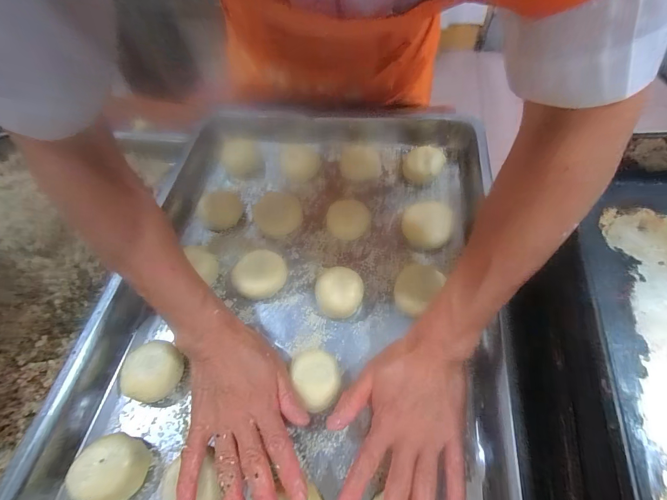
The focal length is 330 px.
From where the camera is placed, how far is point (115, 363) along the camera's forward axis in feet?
1.057

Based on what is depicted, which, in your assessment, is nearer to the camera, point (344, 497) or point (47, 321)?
point (344, 497)

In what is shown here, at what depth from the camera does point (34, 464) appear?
260 millimetres

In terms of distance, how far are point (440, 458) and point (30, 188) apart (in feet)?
1.938

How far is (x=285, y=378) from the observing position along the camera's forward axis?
0.930 feet

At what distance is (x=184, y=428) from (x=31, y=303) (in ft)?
0.736

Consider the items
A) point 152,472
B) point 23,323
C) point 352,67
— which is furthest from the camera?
point 352,67

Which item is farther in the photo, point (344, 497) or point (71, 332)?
point (71, 332)

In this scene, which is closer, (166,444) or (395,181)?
(166,444)

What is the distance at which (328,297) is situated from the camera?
0.341m

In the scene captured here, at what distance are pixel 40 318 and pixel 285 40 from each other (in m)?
0.506

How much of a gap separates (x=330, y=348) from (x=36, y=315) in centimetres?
31.8

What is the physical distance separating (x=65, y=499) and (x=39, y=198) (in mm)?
366

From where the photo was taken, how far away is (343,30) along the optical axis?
538mm

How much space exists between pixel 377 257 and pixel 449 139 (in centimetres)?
20.4

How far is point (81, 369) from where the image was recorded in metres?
0.296

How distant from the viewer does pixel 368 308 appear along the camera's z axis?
35.8cm

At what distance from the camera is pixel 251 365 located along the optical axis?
281mm

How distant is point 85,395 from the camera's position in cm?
29.5

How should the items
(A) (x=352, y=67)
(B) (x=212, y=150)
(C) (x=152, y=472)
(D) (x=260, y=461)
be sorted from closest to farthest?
(D) (x=260, y=461) → (C) (x=152, y=472) → (B) (x=212, y=150) → (A) (x=352, y=67)

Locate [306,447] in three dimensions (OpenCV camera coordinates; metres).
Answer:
(-0.024, 0.176, 0.292)

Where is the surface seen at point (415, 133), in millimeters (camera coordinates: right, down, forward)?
(120, -171, 481)

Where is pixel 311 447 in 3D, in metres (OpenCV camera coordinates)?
(-0.020, 0.177, 0.292)
